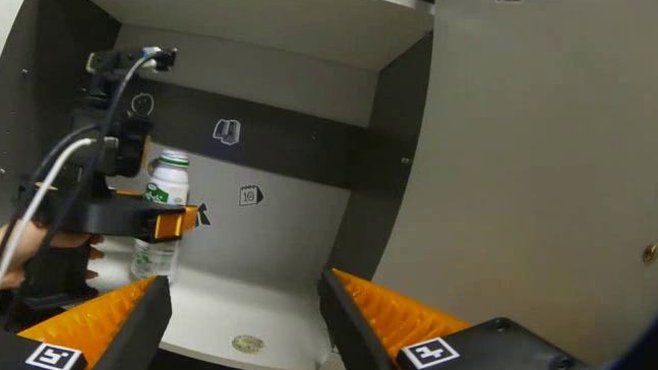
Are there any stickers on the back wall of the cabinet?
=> Yes, there are several small stickers on the back wall.
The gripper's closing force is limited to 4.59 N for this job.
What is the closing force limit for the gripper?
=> 4.59 N
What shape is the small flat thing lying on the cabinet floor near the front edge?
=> It is round, like a disc.
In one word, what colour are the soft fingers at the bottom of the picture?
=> Orange
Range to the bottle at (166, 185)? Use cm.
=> 29.2 cm.
